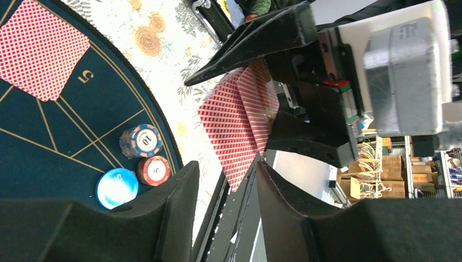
1. Which side should I shove the blue disc from, right or left, so it slides out of the frame across the closer side edge?
right
2. Would the blue disc have a bigger row number than the deck in an image array where row 0 is the top?
yes
3. With pixel rows counted downward from the top edge, which has the smaller row number, the deck or the blue disc?
the deck
4. After rotating the frame by 180°, which direction from the blue disc, left or right, would you look to find the deck?
left
5. If the camera moved only as far as the blue disc is away, would it still fall short of the deck?
no
6. If the deck were put where the blue disc is and the blue disc where the deck is, would the blue disc be moving away from the camera?
no
